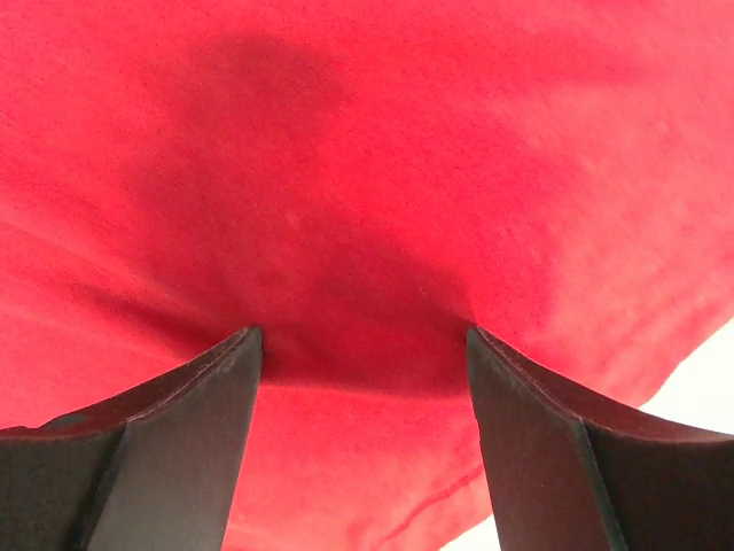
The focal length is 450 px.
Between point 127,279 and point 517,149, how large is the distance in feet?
0.391

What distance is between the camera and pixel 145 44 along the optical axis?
101 mm

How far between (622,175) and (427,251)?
2.19 inches

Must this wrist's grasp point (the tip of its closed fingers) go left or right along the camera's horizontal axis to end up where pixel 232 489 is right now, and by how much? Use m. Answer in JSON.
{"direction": "left", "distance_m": 0.035}

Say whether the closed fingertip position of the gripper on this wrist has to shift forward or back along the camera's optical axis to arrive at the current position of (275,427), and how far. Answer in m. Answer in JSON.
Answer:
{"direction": "forward", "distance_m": 0.028}

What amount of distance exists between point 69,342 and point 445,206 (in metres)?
0.134

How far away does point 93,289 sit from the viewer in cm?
14.0

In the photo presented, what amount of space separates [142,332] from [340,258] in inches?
2.84

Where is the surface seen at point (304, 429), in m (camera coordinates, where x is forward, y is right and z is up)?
(0.178, -0.025, -0.059)

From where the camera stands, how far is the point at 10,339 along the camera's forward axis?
0.153 meters

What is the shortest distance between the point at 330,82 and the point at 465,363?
10.1 centimetres

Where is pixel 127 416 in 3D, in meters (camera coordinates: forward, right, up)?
(0.077, -0.041, -0.023)

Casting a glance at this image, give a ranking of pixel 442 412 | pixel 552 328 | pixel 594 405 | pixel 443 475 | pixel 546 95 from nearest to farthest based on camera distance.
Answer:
pixel 594 405 → pixel 546 95 → pixel 552 328 → pixel 442 412 → pixel 443 475

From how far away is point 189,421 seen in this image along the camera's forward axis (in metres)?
0.090

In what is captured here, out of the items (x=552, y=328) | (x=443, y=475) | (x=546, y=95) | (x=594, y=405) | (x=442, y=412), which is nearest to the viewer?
(x=594, y=405)

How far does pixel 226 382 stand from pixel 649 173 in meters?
0.123

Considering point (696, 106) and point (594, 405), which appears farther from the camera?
point (696, 106)

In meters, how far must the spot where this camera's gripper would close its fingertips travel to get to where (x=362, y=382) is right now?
0.022

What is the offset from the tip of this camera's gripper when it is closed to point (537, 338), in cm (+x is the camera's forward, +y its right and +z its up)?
(0.2, 5.8, 0.0)

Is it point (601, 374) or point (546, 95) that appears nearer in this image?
point (546, 95)

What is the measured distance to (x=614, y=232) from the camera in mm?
129

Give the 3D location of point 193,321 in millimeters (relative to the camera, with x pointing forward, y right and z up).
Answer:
(148, -57, -14)

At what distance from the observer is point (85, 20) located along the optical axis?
3.87 inches

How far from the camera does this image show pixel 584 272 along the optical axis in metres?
0.136

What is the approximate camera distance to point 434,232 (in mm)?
128

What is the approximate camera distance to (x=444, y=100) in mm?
108

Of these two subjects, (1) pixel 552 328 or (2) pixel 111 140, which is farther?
(1) pixel 552 328
